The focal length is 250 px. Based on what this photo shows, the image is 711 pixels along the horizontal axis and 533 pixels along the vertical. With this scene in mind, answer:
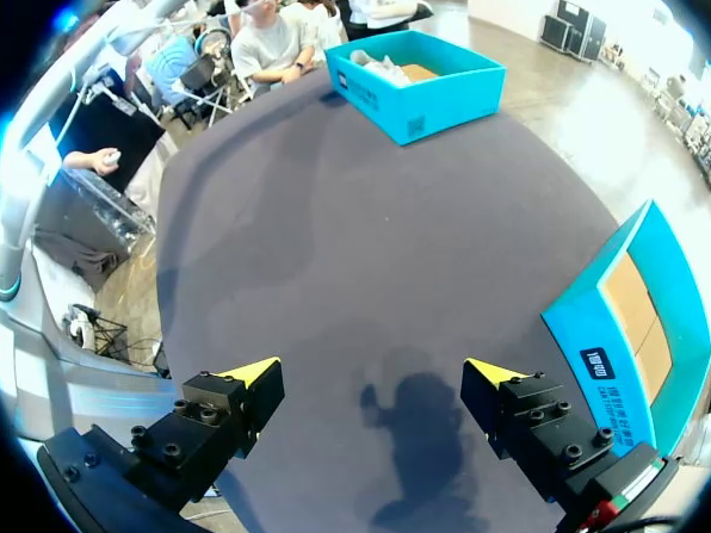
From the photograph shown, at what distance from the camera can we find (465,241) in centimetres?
36.9

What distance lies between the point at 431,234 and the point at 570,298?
0.775ft

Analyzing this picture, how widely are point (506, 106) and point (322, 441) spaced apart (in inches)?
97.23

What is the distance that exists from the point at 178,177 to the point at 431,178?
750 millimetres

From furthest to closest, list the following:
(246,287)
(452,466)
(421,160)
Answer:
(421,160)
(246,287)
(452,466)

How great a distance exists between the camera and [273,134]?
57.7cm

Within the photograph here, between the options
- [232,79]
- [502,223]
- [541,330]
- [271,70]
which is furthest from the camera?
[232,79]

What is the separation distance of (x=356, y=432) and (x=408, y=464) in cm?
9.0

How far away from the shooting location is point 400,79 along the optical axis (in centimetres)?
43.9

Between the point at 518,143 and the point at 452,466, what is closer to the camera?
the point at 452,466

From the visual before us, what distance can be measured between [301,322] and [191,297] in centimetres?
26.2

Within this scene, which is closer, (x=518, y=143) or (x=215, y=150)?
(x=518, y=143)

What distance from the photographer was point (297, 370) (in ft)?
1.127

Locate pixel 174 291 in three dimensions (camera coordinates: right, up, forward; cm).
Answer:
(-40.1, -5.2, 44.9)

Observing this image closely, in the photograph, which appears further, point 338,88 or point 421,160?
point 338,88

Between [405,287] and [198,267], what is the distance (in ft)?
1.363

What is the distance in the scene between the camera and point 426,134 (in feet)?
1.516

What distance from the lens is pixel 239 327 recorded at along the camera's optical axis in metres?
0.387

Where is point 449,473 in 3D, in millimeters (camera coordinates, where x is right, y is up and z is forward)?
(124, -291, 243)

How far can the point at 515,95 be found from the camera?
161.6 cm

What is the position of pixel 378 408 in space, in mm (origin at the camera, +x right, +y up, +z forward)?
(29, -193, 303)

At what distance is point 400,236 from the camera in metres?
0.393

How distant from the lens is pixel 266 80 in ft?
3.576
